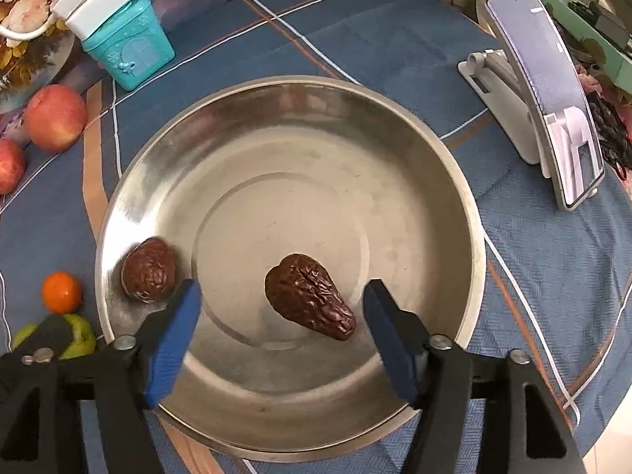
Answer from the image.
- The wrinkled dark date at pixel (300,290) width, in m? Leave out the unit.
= 0.028
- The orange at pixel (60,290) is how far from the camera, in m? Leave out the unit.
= 0.174
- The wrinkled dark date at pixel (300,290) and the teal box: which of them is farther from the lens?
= teal box
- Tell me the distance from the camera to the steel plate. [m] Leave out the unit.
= 0.199
